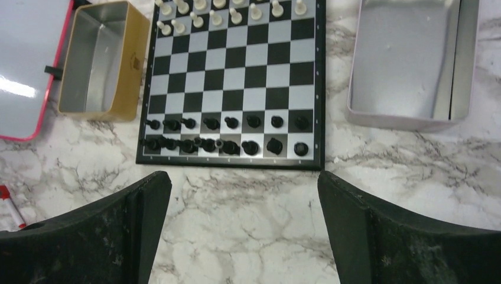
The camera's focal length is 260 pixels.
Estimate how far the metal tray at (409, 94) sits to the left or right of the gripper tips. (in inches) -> Right 7.8 inches
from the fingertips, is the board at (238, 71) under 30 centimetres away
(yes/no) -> Yes
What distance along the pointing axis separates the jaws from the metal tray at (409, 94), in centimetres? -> Roughly 16.3 centimetres
